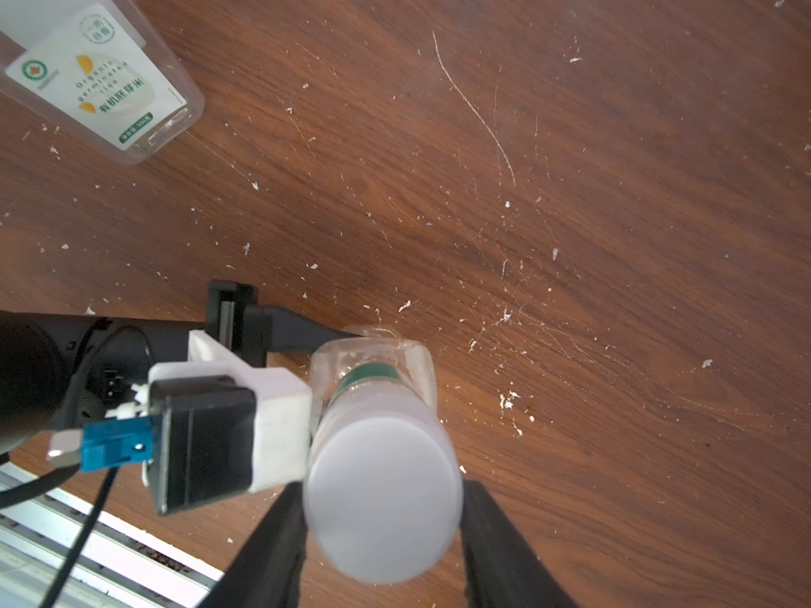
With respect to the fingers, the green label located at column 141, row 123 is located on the left.
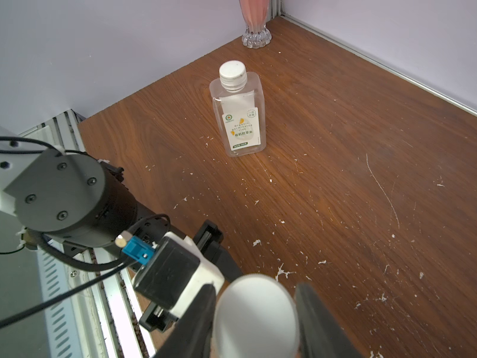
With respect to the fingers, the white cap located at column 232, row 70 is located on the left.
